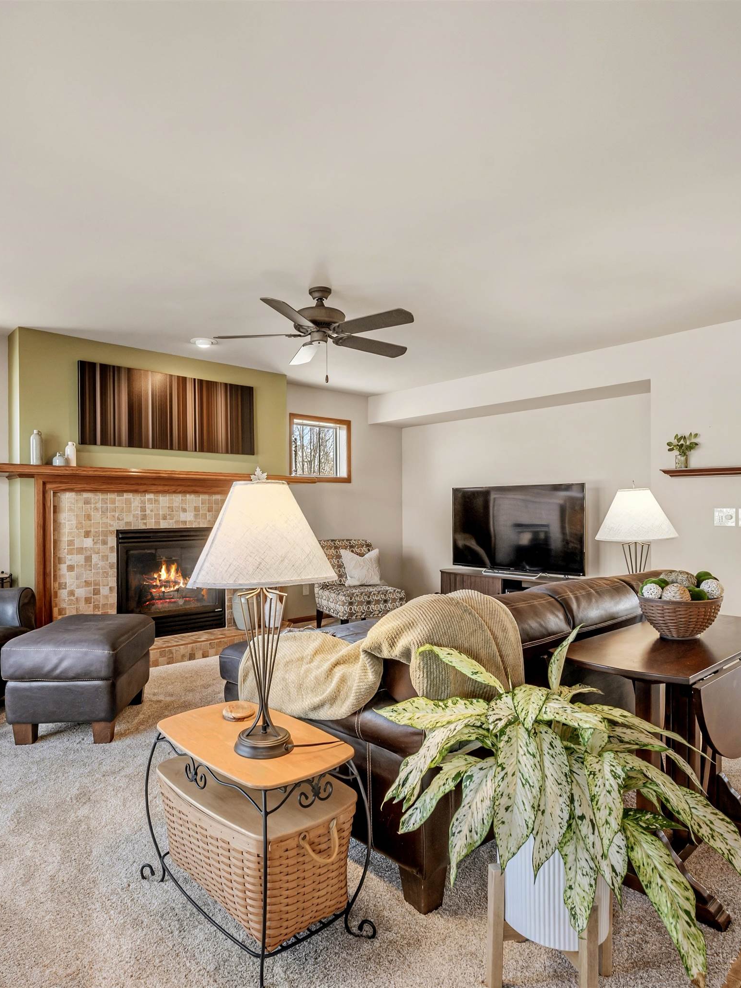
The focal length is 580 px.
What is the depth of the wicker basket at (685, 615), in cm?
190.0
